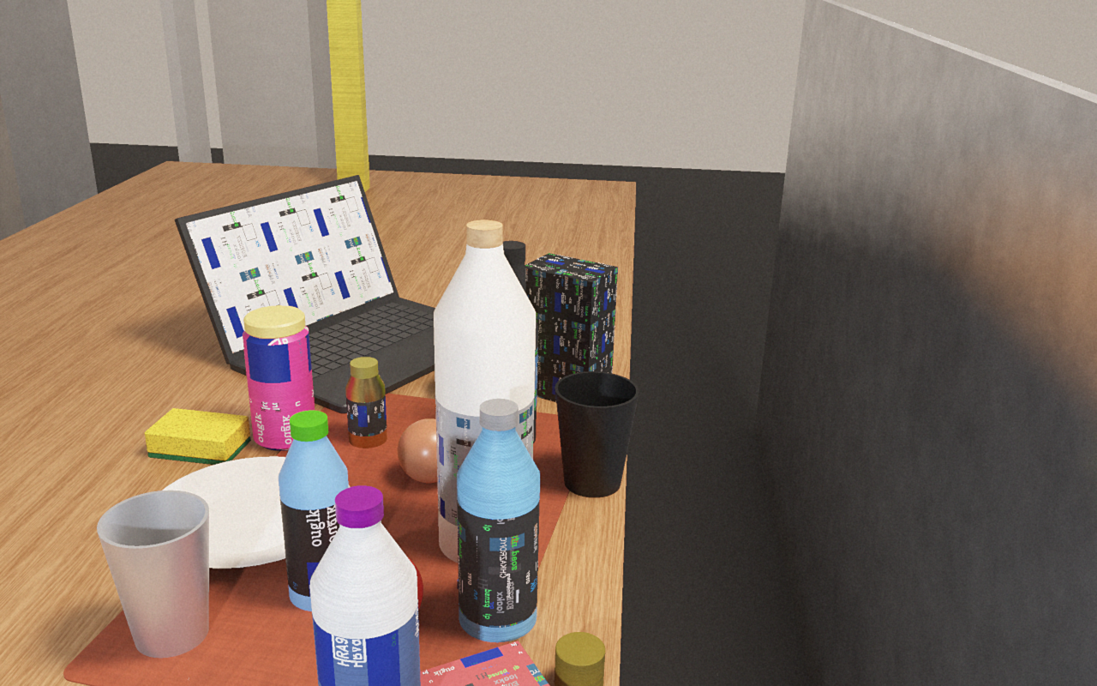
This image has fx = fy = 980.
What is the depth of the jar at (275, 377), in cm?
102.6
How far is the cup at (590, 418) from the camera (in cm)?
102.7
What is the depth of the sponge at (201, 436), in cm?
100.8
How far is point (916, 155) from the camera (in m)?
1.23
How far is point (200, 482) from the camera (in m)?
0.99
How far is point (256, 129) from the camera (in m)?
3.72
